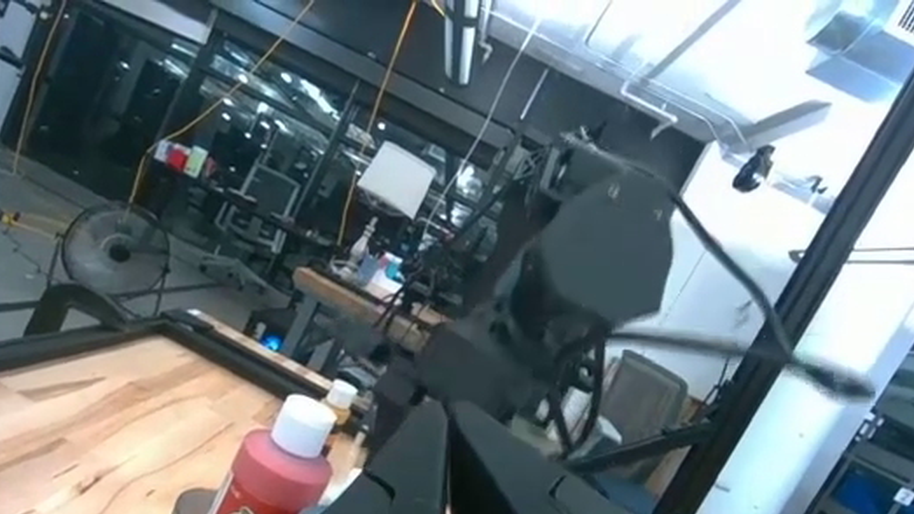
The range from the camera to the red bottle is 0.262 m.
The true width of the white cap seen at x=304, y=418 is 0.027 m.
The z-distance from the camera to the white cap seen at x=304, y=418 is 0.277 m.
